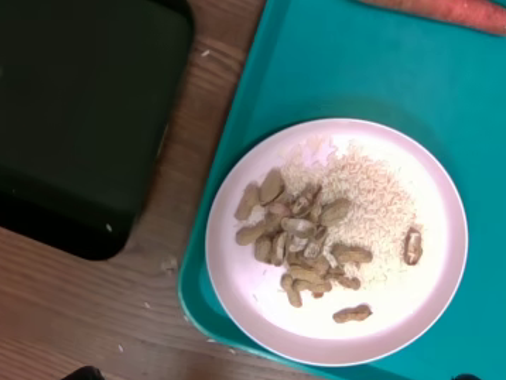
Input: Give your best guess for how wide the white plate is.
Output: 0.188 metres
